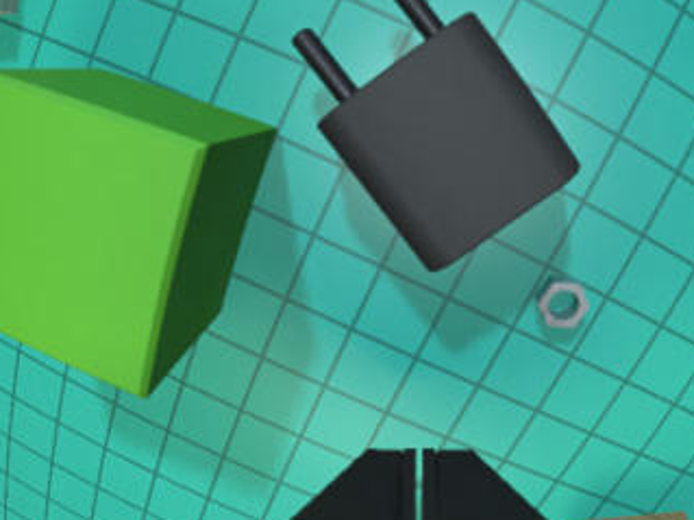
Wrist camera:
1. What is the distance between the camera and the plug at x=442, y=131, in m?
0.093 m.
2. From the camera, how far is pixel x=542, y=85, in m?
0.109 m.
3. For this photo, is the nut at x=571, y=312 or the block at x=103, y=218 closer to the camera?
The block.
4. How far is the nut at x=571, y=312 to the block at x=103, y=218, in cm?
9.1 cm.
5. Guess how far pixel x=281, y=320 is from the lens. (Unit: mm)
129 mm.
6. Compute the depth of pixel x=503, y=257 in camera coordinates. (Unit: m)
0.119 m.
